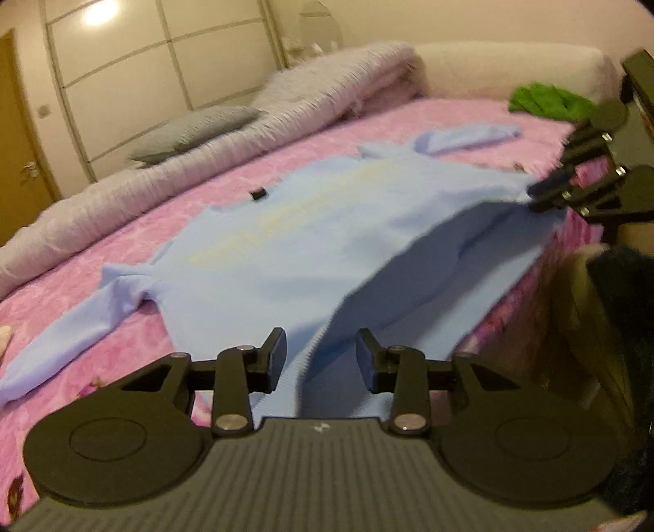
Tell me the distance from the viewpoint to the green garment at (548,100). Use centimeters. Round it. 64 centimeters
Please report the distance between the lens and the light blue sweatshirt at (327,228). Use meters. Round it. 0.38 meters
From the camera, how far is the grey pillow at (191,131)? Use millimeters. 838 millimeters
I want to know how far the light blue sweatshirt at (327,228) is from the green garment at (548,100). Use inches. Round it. 34 inches
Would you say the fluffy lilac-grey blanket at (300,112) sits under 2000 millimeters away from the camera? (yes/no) Yes
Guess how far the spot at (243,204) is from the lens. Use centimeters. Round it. 58 centimeters
